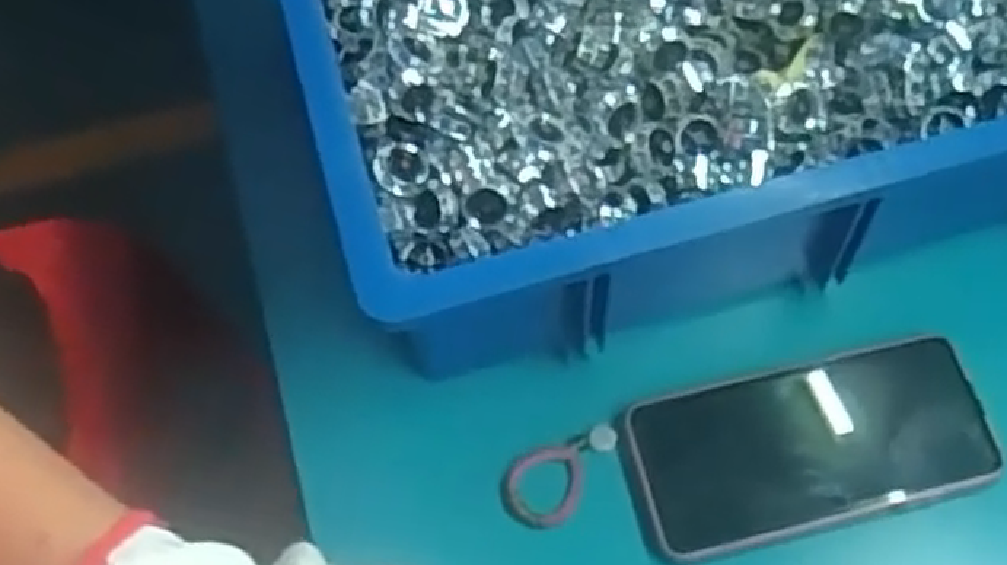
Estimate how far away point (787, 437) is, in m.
0.532
